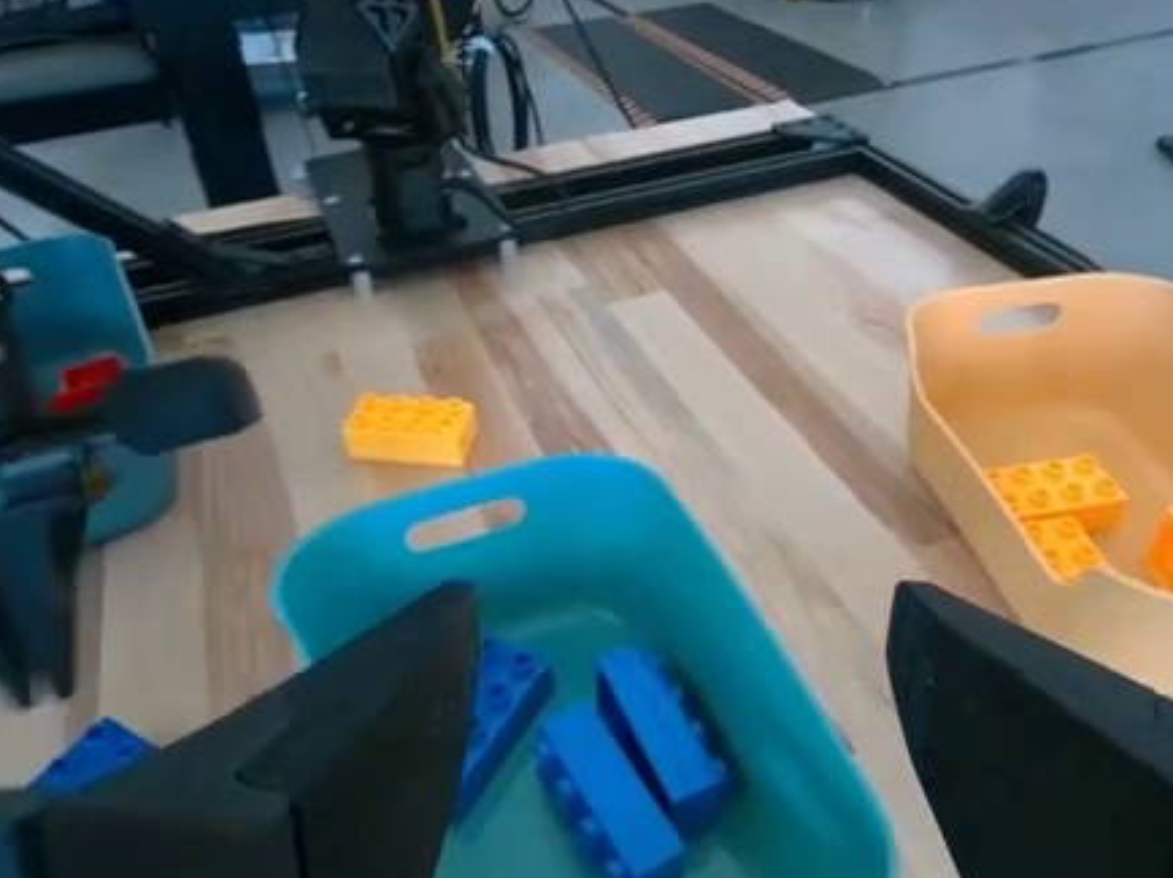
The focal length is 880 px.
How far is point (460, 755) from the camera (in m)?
0.098
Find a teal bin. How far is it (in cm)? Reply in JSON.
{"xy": [601, 576], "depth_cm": 36.8}
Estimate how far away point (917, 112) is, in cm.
321.4
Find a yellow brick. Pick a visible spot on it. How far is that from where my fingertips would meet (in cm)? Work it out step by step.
Where the fingertips would meet: pixel (690, 621), depth ≈ 10.9 cm
Yellow brick: pixel (404, 428), depth ≈ 45.8 cm
Forward = object depth - fingertip depth = 45.8 - 10.9 = 34.9 cm
Right of the fingertips ≈ -11.6 cm
Down from the fingertips ≈ -4.2 cm
Total distance = √(forward² + right² + down²) = √(34.9² + (-11.6)² + (-4.2)²) = 37.0 cm
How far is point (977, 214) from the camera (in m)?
0.622
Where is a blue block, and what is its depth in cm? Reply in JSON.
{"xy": [606, 809], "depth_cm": 27.9}
